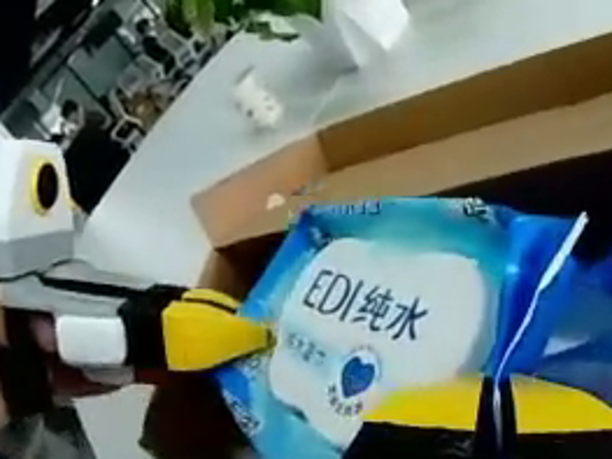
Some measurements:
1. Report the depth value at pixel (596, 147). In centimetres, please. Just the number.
16.5
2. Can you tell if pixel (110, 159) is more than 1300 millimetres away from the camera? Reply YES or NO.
YES
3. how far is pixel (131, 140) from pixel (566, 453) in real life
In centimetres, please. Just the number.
555.7
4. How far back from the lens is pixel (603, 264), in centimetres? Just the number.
16.3
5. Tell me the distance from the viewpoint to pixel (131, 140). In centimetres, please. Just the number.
517.1
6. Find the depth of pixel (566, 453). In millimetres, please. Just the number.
72
